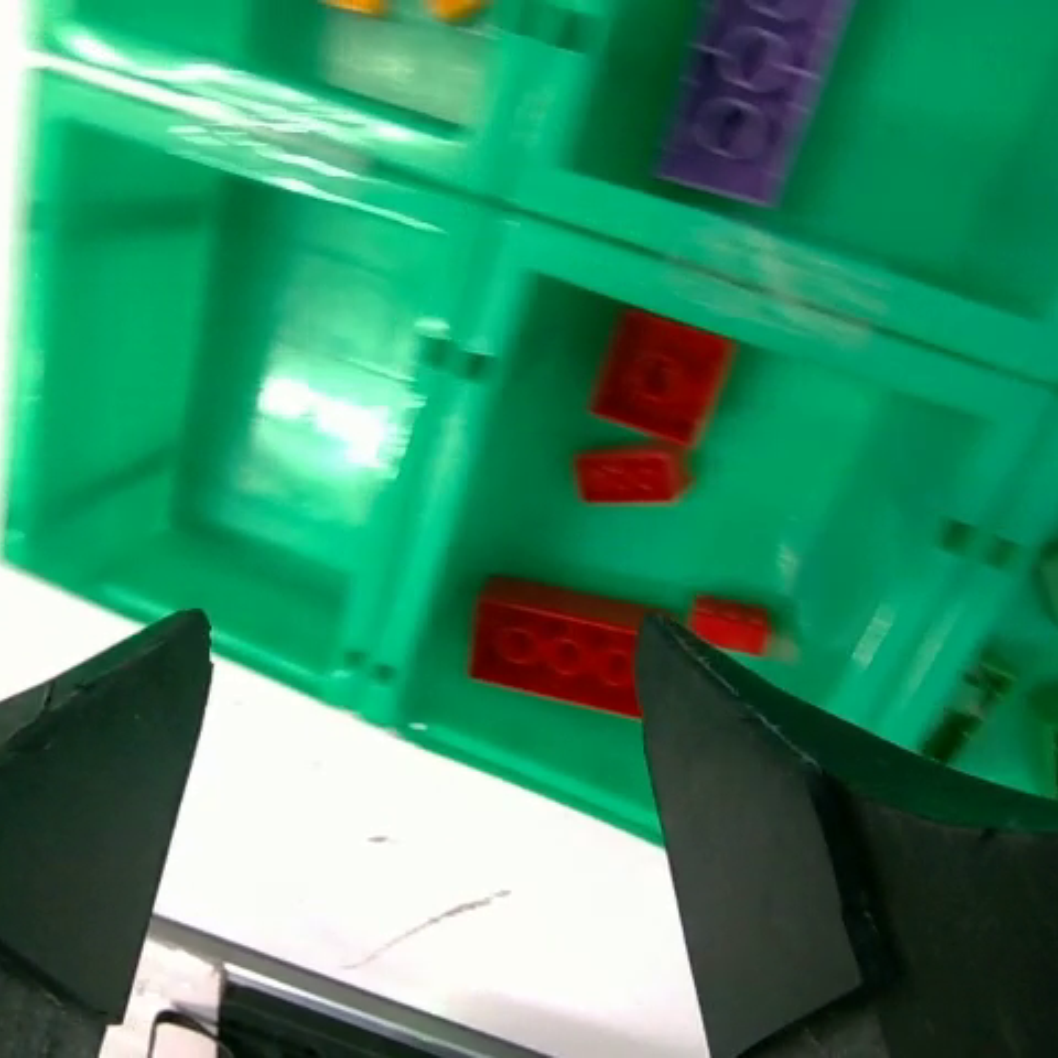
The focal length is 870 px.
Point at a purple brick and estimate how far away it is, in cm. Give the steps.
Location: (757, 65)
Opposite edges: (688, 67), (812, 107)
Size in the image = √((812 - 688)² + (107 - 67)²) = 130 px
Actual size ≈ 3.2 cm
Depth = focal length · actual size / size in the image = 870 · 3.2 / 130 = 21.4 cm
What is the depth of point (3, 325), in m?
0.326
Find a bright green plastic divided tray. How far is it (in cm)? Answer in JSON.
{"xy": [322, 307], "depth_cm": 28.8}
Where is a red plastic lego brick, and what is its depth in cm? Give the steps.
Location: (664, 373)
Opposite edges: (610, 359), (718, 397)
Size in the image = √((718 - 610)² + (397 - 359)²) = 114 px
Actual size ≈ 3.2 cm
Depth = focal length · actual size / size in the image = 870 · 3.2 / 114 = 24.4 cm
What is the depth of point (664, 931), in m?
0.341
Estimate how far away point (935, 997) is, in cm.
6.1
